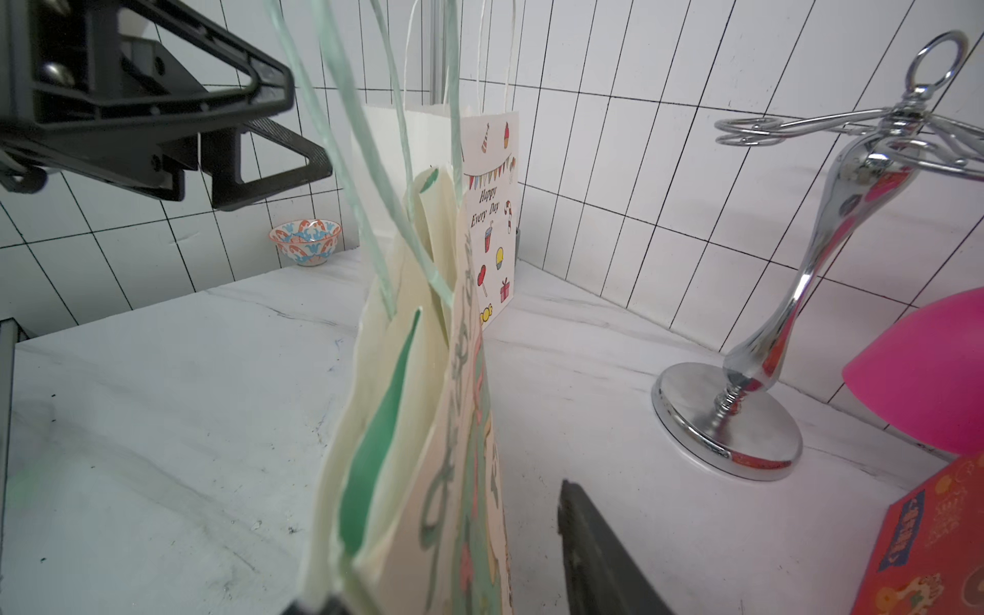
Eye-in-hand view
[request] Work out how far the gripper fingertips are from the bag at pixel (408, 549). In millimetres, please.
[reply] 56 millimetres
